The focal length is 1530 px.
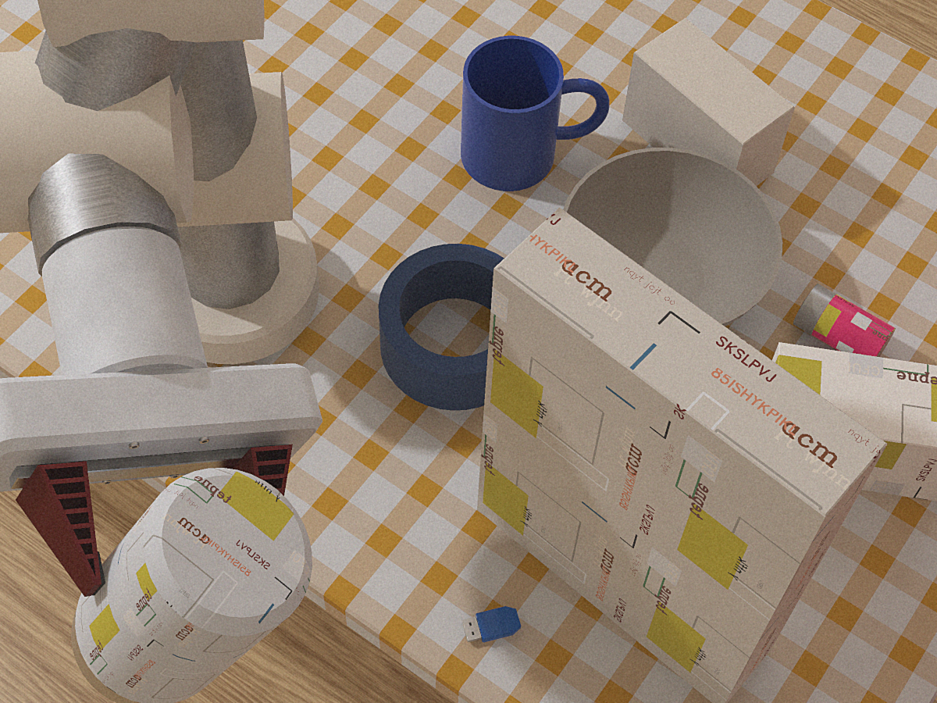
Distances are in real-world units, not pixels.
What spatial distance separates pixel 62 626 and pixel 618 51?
955 mm

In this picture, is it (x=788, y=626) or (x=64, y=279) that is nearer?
(x=64, y=279)

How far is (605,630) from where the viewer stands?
3.146 ft

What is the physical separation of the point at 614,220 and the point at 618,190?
22 millimetres

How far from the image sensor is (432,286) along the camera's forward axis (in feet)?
3.48

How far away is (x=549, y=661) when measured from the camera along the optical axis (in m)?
0.95

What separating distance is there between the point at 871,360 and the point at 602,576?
0.745 feet

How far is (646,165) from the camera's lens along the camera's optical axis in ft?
3.58

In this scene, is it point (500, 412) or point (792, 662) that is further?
point (792, 662)

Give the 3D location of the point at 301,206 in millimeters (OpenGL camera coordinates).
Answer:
(-122, 106, -1119)

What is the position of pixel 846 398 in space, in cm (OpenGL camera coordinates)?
(23.8, -3.0, -96.6)

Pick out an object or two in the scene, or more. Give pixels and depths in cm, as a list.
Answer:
- block (705,102): 107.8 cm
- plug (492,624): 95.2 cm

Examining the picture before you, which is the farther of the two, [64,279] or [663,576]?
[663,576]

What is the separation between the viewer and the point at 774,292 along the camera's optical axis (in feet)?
3.58

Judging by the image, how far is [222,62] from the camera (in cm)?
79.9

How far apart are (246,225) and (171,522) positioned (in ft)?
1.18

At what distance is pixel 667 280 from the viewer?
3.574 feet

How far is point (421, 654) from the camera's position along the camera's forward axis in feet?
3.11
